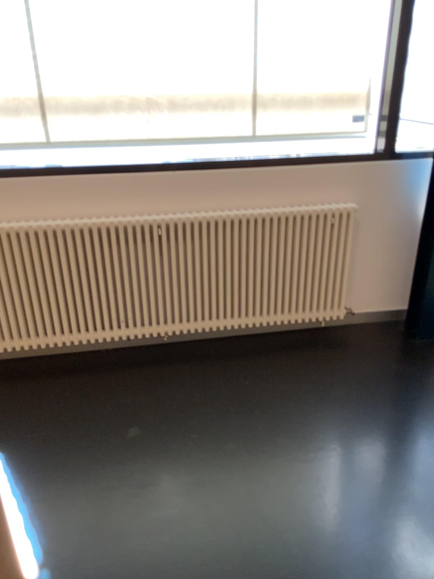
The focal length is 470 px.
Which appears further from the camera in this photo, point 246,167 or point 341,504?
point 246,167

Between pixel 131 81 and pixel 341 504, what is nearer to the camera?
pixel 341 504

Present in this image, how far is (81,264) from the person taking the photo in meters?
2.65

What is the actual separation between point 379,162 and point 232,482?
6.40ft

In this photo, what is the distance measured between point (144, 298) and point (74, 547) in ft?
4.64

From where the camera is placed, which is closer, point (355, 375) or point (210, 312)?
point (355, 375)

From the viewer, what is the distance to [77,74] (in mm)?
2463

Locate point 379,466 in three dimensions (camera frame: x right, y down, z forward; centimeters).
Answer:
(71, 79, 204)

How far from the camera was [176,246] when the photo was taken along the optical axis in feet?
9.06

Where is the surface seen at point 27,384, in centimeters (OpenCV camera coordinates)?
(-106, 57, 265)

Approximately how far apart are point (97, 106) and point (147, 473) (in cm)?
188

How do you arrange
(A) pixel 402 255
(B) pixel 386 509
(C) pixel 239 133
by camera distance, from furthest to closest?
(A) pixel 402 255
(C) pixel 239 133
(B) pixel 386 509

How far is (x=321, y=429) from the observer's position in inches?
89.1

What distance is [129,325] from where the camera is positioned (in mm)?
2885

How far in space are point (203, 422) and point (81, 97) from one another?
181cm

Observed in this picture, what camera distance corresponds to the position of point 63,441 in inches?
87.4

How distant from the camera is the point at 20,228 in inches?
97.4

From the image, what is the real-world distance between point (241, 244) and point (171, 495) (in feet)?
4.67

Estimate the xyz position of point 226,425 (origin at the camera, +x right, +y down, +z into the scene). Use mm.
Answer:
(49, 693, 2309)

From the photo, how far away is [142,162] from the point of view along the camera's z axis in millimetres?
2602

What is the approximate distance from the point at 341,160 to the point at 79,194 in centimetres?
150

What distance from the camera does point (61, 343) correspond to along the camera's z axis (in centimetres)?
281

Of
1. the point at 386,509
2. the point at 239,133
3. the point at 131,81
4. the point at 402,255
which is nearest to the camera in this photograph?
the point at 386,509
